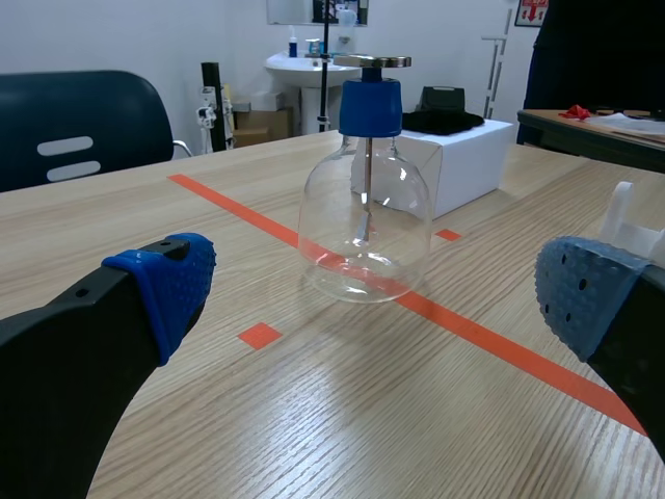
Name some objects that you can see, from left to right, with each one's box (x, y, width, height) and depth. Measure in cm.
- dark blue chair: [0, 71, 191, 120]; 83.7 cm
- red object: [168, 174, 477, 261]; 21.8 cm
- white plastic part: [196, 105, 20, 50]; 174.8 cm
- cardboard box: [234, 127, 36, 21]; 232.9 cm
- cardboard box: [236, 107, 58, 33]; 251.8 cm
- red object: [238, 323, 44, 27]; 25.0 cm
- white box: [249, 93, 37, 18]; 249.0 cm
- white sink: [265, 52, 96, 36]; 217.8 cm
- clear glass bottle: [298, 136, 134, 167]; 25.2 cm
- white box: [351, 121, 163, 96]; 41.0 cm
- black cloth: [402, 109, 82, 26]; 42.9 cm
- red object: [559, 105, 32, 16]; 92.8 cm
- white plastic part: [598, 182, 67, 84]; 35.3 cm

